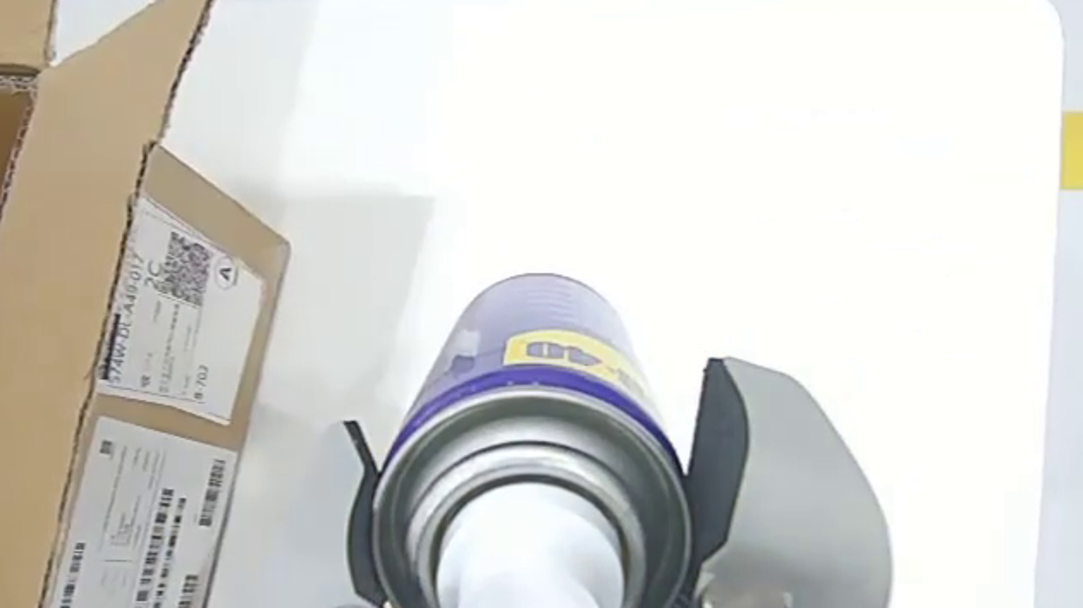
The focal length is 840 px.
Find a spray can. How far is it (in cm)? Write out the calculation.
Pixel: (533, 521)
Edges: (375, 551), (662, 430)
Size in pixels = √((662 − 375)² + (551 − 430)²) = 311 px
True size ≈ 3.9 cm
Depth = focal length × true size / size in pixels = 840 × 3.9 / 311 = 10.5 cm
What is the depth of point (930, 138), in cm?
35.9
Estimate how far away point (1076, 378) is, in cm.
89.3
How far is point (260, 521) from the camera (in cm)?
40.6
